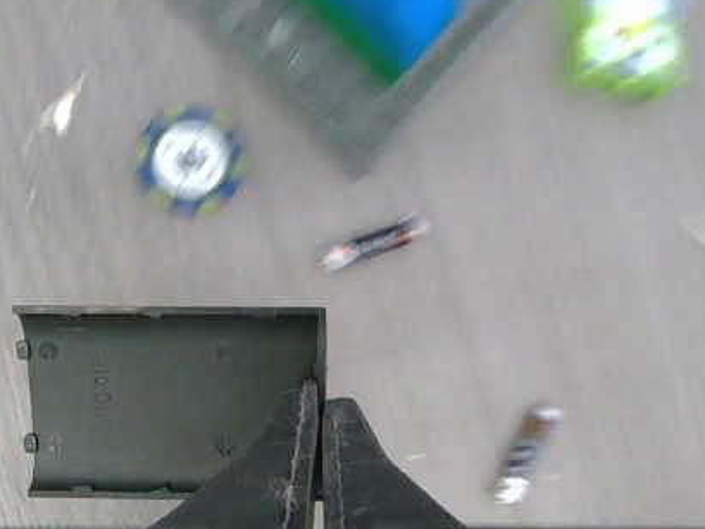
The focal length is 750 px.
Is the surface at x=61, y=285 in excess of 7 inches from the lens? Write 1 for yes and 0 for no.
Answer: 1
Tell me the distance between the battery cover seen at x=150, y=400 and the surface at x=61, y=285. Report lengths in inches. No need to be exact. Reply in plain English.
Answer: My estimate is 5 inches.
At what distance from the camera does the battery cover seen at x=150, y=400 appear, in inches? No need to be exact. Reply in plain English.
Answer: Maybe 6 inches.
